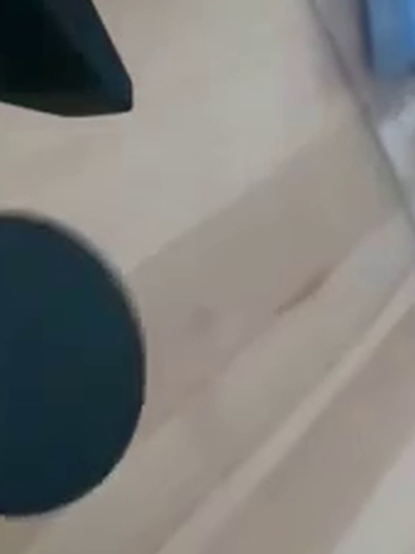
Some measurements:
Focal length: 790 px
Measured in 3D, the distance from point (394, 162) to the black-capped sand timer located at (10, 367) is 30.4 centimetres.
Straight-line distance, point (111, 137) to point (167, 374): 8.2 centimetres.
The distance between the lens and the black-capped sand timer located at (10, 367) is 11.9 centimetres.
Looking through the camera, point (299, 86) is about 34.9 centimetres away.
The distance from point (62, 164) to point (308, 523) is 16.7 centimetres.
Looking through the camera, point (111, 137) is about 27.1 centimetres away.
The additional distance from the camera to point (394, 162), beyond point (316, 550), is 8.1 centimetres.
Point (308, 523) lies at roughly 30.8 centimetres from the camera.
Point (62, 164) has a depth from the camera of 25.4 centimetres.
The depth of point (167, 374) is 27.0 centimetres.
